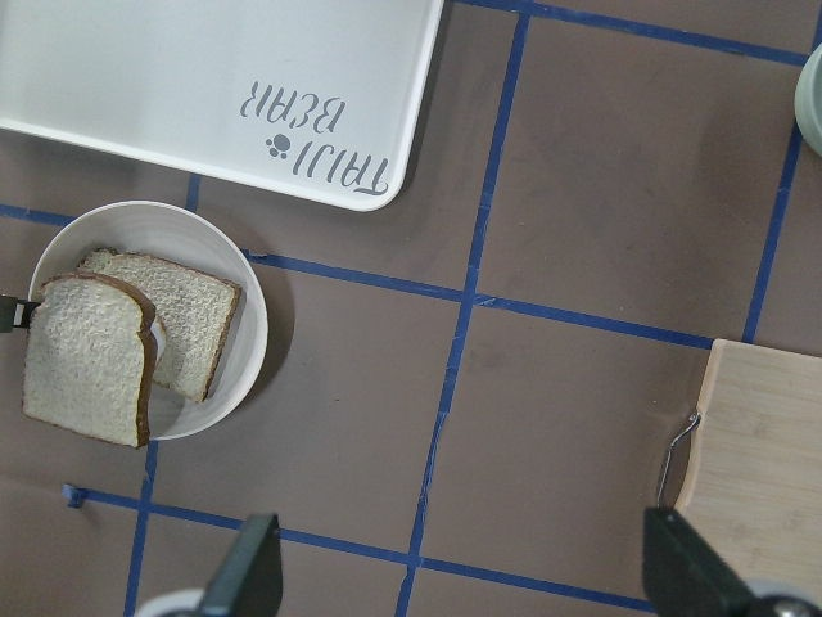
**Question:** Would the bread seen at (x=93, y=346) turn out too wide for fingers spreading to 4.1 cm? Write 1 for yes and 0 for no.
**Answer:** 1

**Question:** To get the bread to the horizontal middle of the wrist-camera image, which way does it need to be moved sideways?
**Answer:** Right

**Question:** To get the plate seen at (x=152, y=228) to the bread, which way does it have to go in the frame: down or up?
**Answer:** Down

